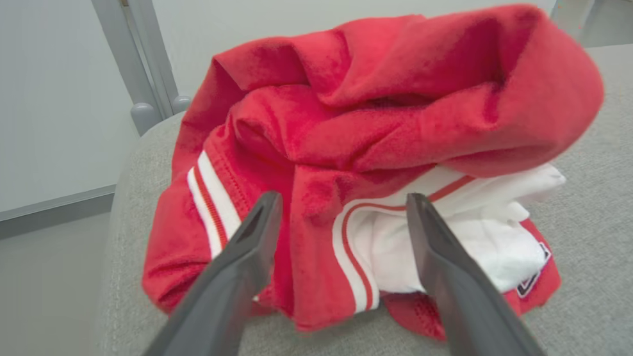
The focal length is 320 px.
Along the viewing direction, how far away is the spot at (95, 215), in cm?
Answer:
about 68.5 cm
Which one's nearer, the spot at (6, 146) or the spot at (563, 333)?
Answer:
the spot at (563, 333)
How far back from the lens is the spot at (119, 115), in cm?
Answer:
about 57.0 cm
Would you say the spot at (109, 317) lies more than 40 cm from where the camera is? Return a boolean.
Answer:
false
